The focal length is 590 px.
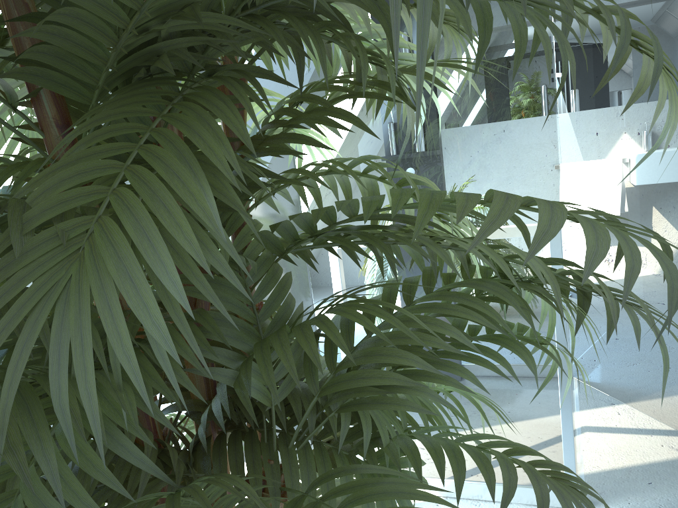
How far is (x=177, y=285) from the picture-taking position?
0.33 meters

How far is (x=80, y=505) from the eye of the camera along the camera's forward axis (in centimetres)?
37

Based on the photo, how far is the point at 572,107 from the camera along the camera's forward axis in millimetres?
2355

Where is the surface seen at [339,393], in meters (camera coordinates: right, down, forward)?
(0.00, 0.13, 0.56)

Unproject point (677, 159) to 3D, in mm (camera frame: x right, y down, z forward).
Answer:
(1092, -307, 1898)

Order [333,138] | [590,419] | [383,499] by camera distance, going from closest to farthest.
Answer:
[383,499], [333,138], [590,419]

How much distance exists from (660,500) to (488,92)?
1275 millimetres

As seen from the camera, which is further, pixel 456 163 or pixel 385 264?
pixel 385 264

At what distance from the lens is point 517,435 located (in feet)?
5.69

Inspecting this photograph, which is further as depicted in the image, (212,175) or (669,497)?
(669,497)

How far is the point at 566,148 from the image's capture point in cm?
243

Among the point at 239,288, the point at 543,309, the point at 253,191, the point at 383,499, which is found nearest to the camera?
the point at 239,288

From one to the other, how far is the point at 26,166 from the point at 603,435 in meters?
2.15

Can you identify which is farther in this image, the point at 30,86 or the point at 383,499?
the point at 30,86

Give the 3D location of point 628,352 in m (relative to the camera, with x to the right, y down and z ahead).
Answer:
(1.11, 0.38, 2.26)

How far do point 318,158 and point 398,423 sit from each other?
1.28 metres

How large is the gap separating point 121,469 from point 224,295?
18cm

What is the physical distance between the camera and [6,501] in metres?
0.39

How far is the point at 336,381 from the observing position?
54 cm

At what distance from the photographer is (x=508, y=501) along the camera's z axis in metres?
0.49

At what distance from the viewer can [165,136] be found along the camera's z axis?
397 millimetres

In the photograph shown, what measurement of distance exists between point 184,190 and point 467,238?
322 mm

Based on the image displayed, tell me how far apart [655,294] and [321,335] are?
187 cm
